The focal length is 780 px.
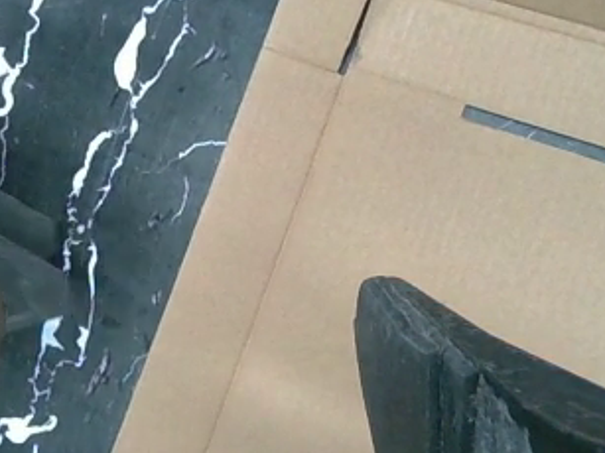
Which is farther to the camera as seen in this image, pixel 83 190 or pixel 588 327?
pixel 83 190

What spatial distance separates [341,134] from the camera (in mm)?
262

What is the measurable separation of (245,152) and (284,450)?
0.325 feet

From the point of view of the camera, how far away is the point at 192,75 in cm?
27.1

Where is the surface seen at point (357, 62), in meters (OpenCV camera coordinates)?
(0.018, -0.055, 0.262)

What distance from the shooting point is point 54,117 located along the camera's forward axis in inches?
10.88

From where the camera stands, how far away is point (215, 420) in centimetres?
25.9

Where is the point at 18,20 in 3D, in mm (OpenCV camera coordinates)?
(-107, -78, 281)

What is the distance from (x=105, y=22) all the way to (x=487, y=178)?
14.5cm

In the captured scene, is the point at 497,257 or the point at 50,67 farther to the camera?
the point at 50,67

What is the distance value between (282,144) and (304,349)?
0.068 metres

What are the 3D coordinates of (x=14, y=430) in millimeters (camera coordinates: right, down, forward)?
(-103, 73, 270)

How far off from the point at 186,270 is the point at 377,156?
0.242 ft

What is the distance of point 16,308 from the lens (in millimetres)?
211

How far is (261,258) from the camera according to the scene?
0.260m

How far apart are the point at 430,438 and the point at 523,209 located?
15.8cm

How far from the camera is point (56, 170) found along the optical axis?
0.275m

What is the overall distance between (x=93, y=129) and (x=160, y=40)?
0.040 metres

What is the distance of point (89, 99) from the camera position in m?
0.275

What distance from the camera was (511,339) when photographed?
9.89 inches
